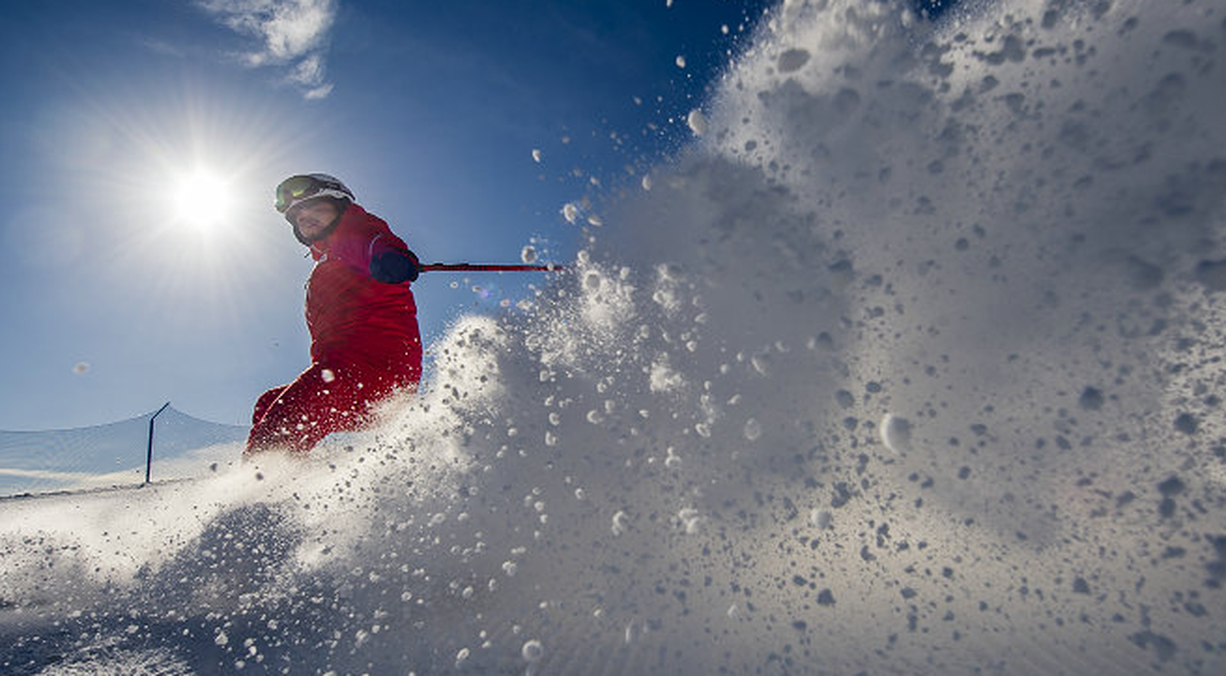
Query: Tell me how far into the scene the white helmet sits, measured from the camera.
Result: approx. 2.58 m
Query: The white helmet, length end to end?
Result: approx. 0.30 m
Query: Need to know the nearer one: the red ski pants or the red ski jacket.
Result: the red ski pants
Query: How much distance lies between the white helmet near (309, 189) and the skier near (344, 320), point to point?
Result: approx. 0.61 m
